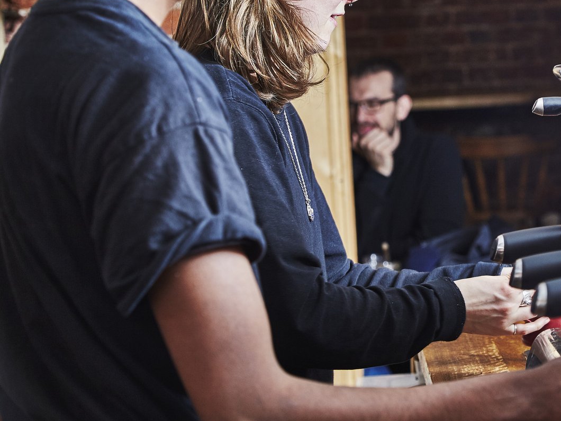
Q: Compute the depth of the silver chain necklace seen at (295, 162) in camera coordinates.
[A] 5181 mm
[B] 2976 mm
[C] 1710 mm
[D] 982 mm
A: C
